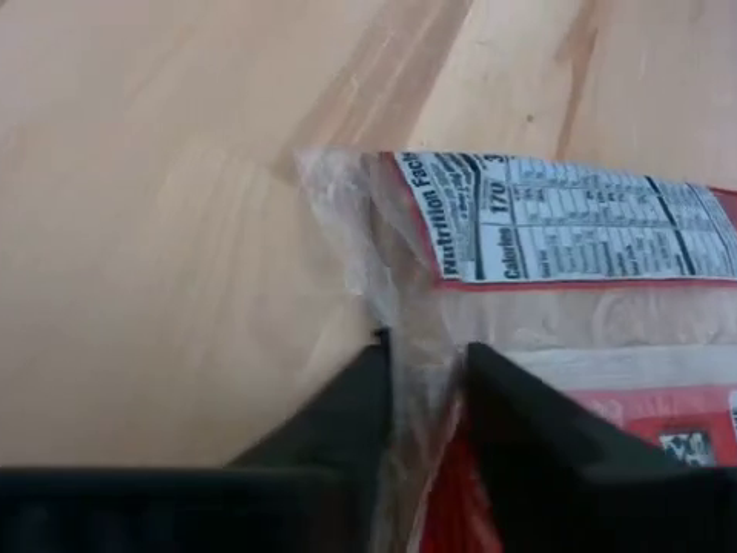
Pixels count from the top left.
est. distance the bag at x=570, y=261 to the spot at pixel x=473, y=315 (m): 0.030
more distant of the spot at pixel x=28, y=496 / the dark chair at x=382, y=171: Not in view
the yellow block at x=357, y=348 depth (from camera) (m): Yellow block not found
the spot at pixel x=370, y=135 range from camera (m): 0.123
